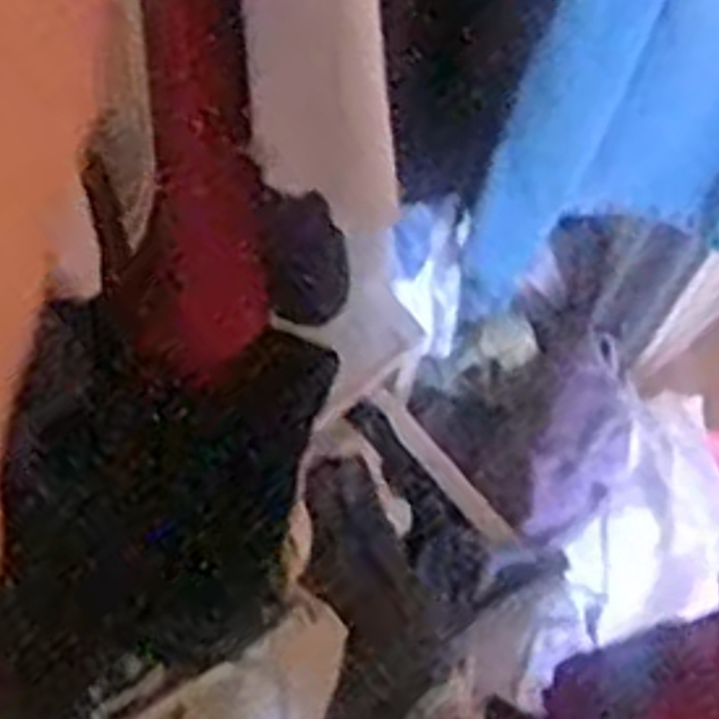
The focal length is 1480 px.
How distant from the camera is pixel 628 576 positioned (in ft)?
4.348

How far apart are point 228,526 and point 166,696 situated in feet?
0.372

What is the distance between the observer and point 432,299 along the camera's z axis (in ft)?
3.762

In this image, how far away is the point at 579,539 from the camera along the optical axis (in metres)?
1.314

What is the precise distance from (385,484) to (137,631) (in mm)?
224

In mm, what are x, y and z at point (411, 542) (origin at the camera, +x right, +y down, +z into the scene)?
(38, 130, 1096)

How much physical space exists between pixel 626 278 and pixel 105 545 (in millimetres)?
593

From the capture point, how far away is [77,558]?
3.221 ft

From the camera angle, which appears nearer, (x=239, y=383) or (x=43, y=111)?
(x=43, y=111)

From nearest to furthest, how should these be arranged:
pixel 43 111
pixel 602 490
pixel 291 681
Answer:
pixel 43 111 < pixel 291 681 < pixel 602 490

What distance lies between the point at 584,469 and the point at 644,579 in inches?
4.33

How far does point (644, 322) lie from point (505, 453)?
175 mm

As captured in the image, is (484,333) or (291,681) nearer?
(291,681)

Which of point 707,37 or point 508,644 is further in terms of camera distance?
point 508,644

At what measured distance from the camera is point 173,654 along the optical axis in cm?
99.7

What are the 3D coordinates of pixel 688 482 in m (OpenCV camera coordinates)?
(0.300, 0.110, 1.366)

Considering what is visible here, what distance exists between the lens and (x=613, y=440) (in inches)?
52.82

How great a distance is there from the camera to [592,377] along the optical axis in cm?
135.4

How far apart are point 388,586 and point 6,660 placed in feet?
0.848

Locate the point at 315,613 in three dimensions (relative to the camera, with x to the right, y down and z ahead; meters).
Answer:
(-0.029, 0.168, 1.026)

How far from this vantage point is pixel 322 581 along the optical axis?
3.419 feet

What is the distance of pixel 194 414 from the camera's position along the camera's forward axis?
3.334 feet

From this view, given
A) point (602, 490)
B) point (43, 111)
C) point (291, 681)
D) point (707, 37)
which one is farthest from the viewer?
point (602, 490)
